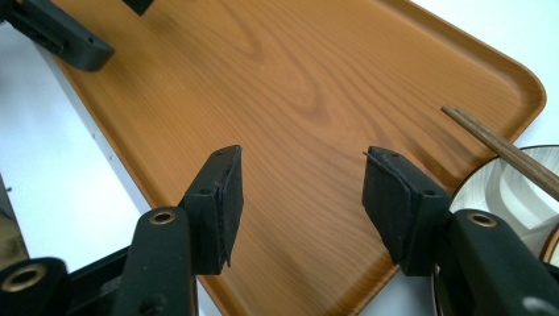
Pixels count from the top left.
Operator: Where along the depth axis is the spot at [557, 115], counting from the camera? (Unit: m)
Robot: 0.207 meters.
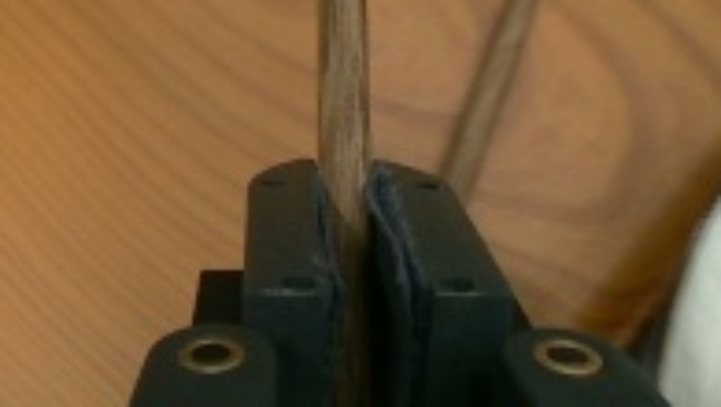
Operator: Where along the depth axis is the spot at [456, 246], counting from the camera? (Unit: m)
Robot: 0.086 meters.
